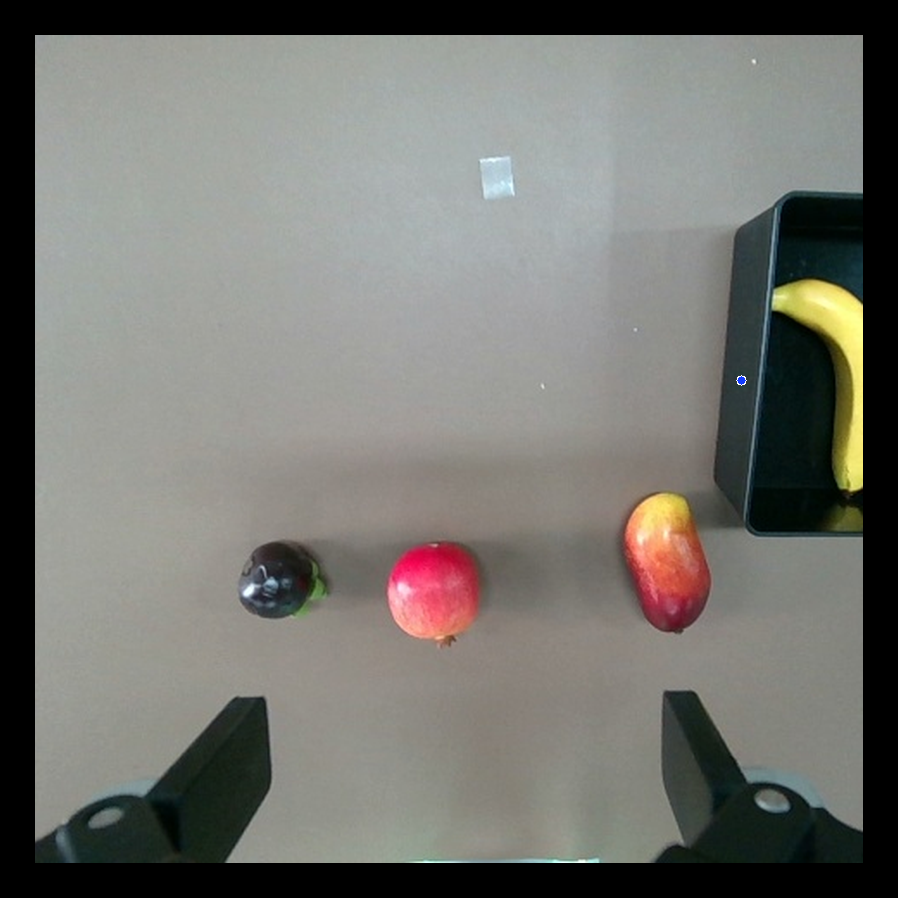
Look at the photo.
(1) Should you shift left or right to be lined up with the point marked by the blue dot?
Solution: right
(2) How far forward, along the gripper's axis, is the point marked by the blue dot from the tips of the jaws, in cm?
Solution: 35.7 cm
